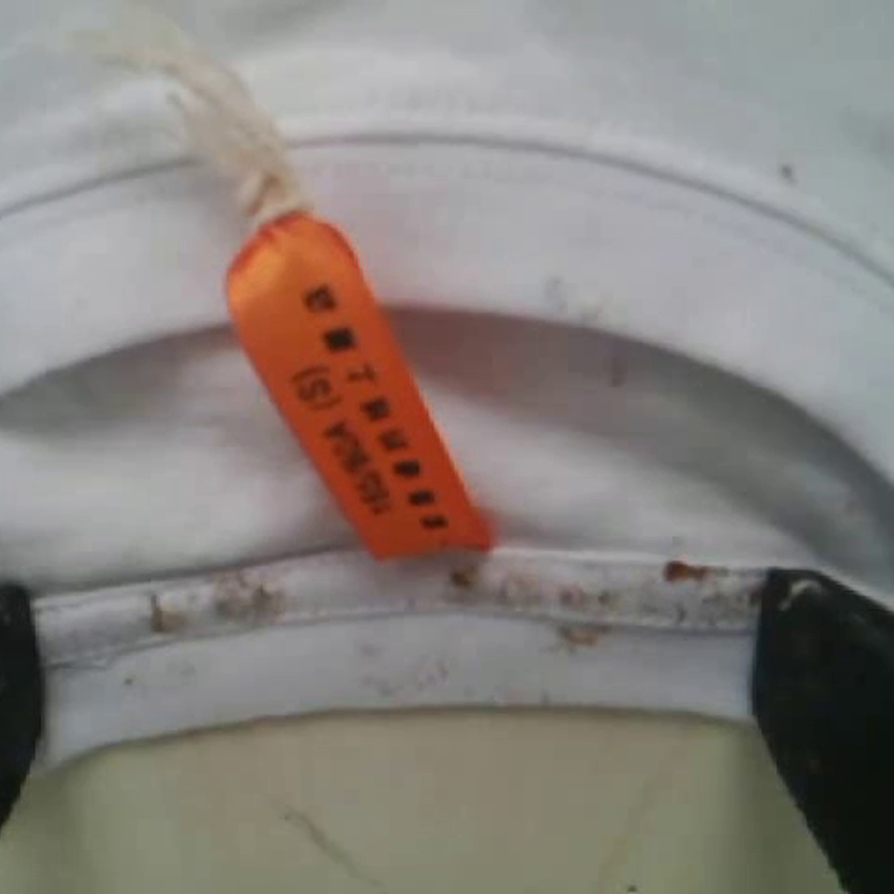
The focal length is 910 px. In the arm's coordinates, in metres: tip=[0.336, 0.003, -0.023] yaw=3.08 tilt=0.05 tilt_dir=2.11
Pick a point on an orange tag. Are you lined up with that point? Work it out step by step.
Orange tag: pixel (311, 326)
Going straight down, the gripper lands at: (398, 650)
Offset right in the picture: about -0.009 m
Offset up in the picture: about 0.050 m
Picture right, in the arm's axes = (cos(yaw), sin(yaw)) = (cos(3.08), sin(3.08)) = (-0.998, 0.062)
Picture up, in the arm's axes = (-sin(yaw), cos(yaw)) = (-0.062, -0.998)
Move = offset right * picture right + offset up * picture up = -0.009 * (-0.998, 0.062) + 0.050 * (-0.062, -0.998) = (0.006, -0.050) m
Target = tip + move = (0.336, 0.003) + (0.006, -0.050) = (0.342, -0.047) m
Length of the move = sqrt(0.006^2 + (-0.050)^2) = 0.050 m
Lined up (within 0.02 m)? 0.050 >= 0.02, so no
